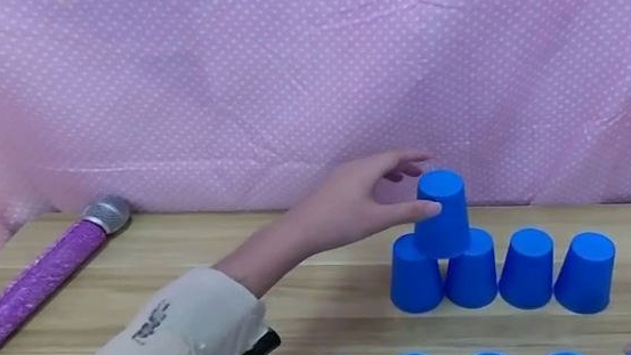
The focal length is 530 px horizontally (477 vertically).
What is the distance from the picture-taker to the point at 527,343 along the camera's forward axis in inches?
20.04

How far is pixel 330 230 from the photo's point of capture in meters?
0.426

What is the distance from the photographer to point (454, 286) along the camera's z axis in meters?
0.559

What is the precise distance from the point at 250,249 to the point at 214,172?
1.033 ft

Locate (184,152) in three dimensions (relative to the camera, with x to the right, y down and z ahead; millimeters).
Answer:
(-159, -35, 710)

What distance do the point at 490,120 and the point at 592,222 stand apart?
0.199 meters

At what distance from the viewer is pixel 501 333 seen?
523 mm

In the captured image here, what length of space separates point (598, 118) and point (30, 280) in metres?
0.666

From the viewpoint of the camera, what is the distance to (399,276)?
550mm

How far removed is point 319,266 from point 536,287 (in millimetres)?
260

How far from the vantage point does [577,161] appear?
594mm

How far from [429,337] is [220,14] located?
44.0 centimetres

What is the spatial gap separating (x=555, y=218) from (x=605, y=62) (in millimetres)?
227

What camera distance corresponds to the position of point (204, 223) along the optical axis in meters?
0.747

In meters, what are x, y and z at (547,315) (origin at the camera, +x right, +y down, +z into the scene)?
(0.243, 0.163, 0.529)

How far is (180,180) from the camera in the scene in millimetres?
739

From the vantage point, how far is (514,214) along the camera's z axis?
663mm

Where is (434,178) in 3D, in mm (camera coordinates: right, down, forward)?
(110, 1, 485)
